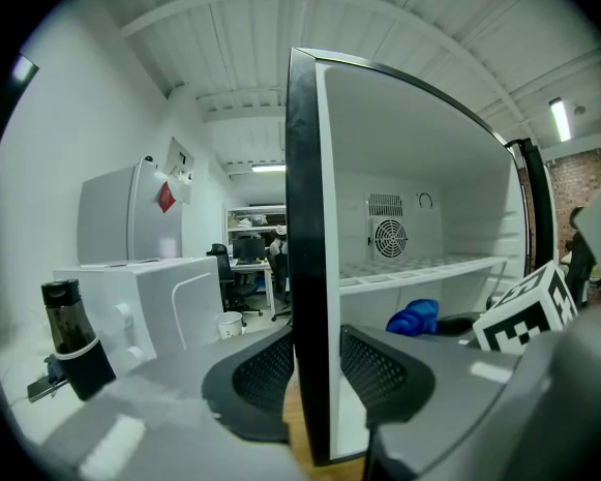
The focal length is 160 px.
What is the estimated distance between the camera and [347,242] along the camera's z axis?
0.298 meters

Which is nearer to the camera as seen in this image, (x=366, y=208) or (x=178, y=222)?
(x=366, y=208)

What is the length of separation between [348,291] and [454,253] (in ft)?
1.163

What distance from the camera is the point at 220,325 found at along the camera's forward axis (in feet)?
1.242

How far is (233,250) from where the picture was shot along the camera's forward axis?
3.020 metres

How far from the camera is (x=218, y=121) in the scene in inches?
69.47

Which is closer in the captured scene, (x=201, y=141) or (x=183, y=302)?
(x=183, y=302)

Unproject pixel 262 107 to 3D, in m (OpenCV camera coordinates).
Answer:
(-0.552, -1.807, 1.760)

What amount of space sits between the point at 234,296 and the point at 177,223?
1217 mm

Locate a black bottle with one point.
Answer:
[71,334]

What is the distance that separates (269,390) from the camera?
6.3cm

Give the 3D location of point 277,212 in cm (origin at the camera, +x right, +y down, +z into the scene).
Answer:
(-53.0, -64.8, 360.6)

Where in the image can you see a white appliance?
(156, 298)

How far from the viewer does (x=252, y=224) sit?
3624 millimetres

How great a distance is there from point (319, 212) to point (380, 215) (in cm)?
26.8

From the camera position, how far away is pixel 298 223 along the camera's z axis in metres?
0.091

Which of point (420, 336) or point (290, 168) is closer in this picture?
point (290, 168)

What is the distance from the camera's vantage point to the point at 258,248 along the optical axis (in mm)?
3110

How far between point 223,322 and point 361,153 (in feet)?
1.661
